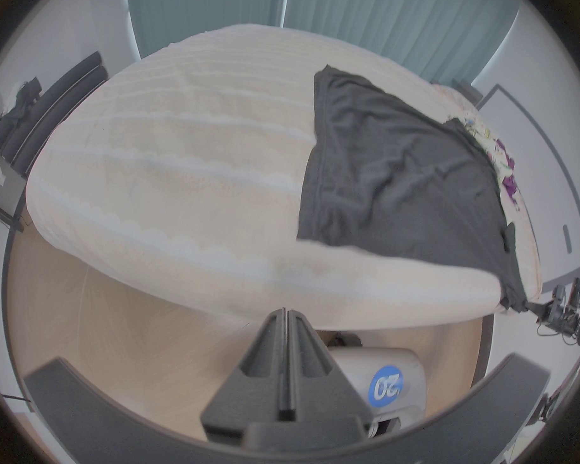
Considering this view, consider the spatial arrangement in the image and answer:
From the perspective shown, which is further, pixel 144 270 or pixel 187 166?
pixel 187 166

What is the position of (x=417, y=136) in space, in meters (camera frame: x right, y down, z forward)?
(0.238, -0.175, 0.230)

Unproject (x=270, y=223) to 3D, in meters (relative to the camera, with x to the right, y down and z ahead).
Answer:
(-0.015, -0.007, 0.129)

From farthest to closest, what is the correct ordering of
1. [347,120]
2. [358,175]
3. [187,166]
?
[347,120] > [358,175] > [187,166]

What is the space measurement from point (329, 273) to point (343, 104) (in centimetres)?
25.3

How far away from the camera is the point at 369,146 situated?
0.590ft

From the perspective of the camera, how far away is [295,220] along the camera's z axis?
0.438 feet

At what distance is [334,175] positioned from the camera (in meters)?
0.15

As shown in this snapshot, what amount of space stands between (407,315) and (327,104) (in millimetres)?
292

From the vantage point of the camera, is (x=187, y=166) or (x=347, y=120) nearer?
(x=187, y=166)

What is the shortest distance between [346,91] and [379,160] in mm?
177

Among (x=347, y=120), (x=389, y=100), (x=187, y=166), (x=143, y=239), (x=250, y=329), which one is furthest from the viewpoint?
(x=250, y=329)

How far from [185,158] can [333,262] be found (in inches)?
6.62

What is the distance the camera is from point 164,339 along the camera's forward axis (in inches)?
16.00

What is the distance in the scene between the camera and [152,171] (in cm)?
12.6

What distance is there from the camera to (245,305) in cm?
12.3

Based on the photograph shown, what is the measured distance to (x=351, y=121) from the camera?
7.72 inches

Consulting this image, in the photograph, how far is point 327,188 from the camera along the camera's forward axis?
0.472ft

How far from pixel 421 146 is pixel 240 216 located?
1.032 ft

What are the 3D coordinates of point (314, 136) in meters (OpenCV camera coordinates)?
(0.029, -0.112, 0.175)

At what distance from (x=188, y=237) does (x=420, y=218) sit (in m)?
0.22

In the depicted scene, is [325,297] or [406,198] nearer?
[325,297]

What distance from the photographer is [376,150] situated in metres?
0.18
